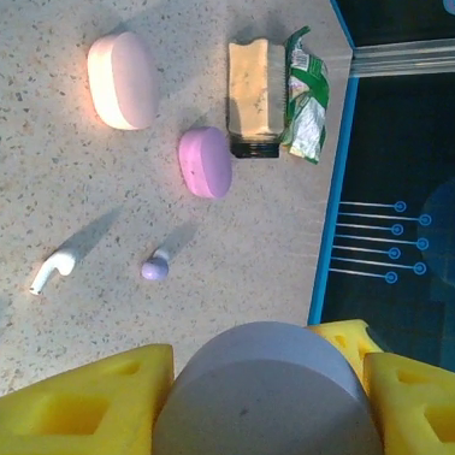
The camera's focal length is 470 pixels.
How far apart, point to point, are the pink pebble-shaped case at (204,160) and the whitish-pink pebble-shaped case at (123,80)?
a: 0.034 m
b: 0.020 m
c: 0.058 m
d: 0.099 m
d: 0.099 m

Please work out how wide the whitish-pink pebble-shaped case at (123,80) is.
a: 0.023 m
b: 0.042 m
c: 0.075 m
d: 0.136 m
b: 0.042 m

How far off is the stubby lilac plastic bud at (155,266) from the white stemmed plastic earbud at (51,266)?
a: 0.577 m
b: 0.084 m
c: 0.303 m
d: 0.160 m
b: 0.084 m

